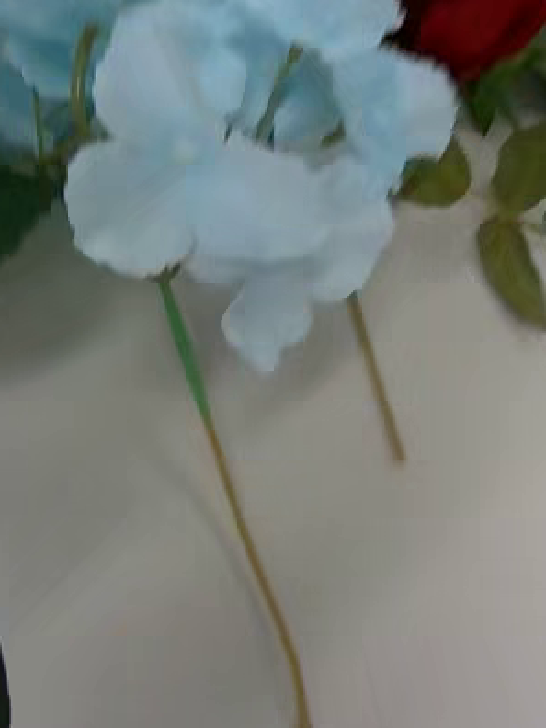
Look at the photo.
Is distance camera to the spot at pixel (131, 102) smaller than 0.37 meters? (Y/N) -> Y
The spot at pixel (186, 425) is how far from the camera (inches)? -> 10.4 inches
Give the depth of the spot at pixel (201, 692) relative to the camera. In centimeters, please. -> 26.5 centimeters
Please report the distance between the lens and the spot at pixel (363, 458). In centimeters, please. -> 29.6 centimeters
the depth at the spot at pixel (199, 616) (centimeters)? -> 26.5 centimeters
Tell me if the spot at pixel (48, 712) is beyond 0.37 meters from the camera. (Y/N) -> N
